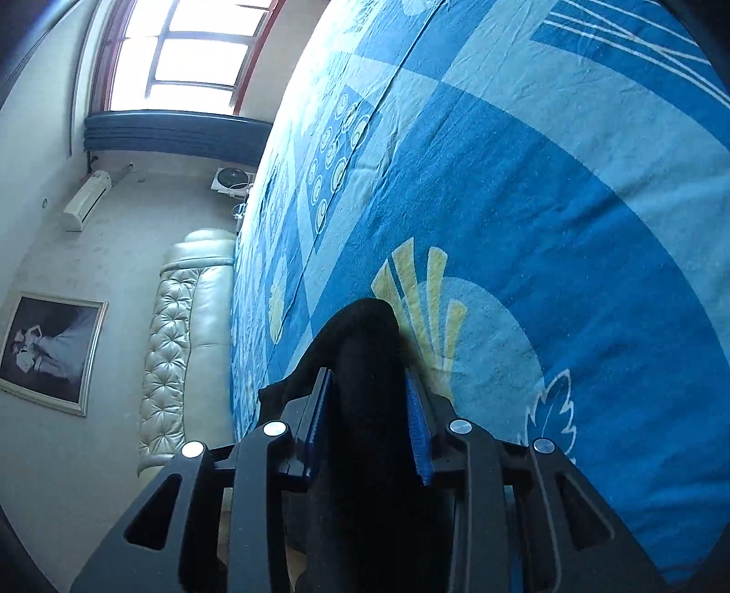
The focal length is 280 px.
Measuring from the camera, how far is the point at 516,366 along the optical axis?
0.259ft

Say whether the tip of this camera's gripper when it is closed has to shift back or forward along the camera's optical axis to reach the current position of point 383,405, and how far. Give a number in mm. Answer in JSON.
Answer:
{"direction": "back", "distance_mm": 26}

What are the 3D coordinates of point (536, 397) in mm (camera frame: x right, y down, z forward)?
(51, 28, 71)

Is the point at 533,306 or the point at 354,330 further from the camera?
the point at 354,330

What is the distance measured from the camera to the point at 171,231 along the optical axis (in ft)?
6.51

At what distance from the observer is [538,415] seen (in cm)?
6.9

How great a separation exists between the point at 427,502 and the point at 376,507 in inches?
0.77

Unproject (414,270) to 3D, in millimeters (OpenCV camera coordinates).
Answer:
(22, -17, 131)

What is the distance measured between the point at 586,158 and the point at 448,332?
0.274ft

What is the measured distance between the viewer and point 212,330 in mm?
1381

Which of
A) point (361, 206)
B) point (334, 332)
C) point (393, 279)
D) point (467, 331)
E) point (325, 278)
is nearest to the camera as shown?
point (467, 331)

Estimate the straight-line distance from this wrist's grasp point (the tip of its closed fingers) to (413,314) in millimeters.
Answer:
38

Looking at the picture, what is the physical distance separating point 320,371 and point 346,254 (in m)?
0.11

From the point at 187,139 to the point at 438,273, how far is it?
126.25 inches

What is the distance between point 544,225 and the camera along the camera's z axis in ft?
0.23

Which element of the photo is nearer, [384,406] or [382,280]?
[384,406]

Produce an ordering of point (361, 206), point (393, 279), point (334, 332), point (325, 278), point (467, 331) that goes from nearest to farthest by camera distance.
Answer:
point (467, 331), point (334, 332), point (393, 279), point (361, 206), point (325, 278)

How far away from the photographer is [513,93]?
7.6cm

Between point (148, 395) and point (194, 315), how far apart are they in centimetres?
54.8

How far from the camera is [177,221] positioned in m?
2.06

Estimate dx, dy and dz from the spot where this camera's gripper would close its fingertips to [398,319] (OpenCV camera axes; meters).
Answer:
(0.014, -0.030, 0.012)

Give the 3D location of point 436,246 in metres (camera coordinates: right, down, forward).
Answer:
(0.030, -0.026, 0.117)

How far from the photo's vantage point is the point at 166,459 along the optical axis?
0.91 metres

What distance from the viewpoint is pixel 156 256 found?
70.03 inches

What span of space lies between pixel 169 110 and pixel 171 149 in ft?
1.50

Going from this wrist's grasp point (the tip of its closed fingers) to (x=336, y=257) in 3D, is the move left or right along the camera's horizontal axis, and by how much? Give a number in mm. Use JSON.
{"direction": "left", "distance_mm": 27}

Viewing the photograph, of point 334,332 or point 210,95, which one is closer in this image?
point 334,332
